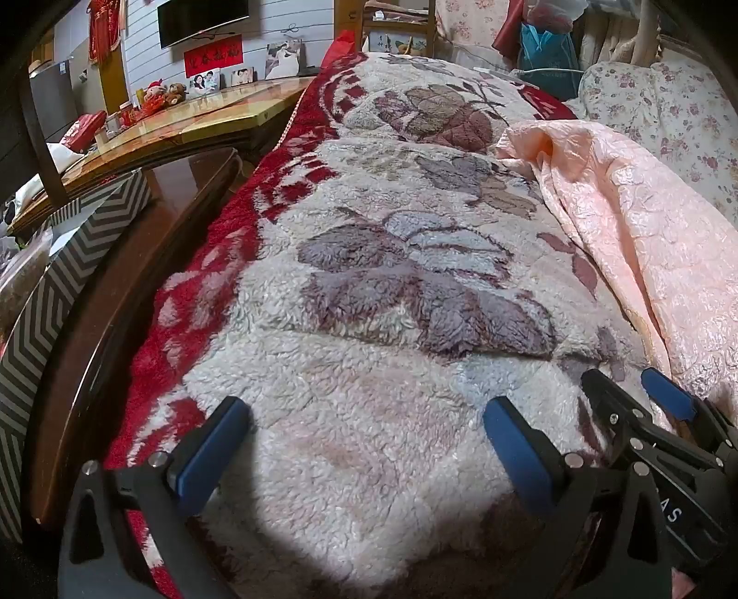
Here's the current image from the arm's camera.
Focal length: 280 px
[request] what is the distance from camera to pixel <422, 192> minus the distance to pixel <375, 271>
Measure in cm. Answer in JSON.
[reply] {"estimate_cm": 7.2}
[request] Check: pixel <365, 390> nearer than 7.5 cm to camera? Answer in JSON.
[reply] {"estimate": false}
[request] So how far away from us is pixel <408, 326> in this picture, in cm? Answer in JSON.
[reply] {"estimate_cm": 11.9}
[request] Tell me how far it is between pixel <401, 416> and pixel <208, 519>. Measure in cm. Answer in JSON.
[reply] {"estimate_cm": 8.8}
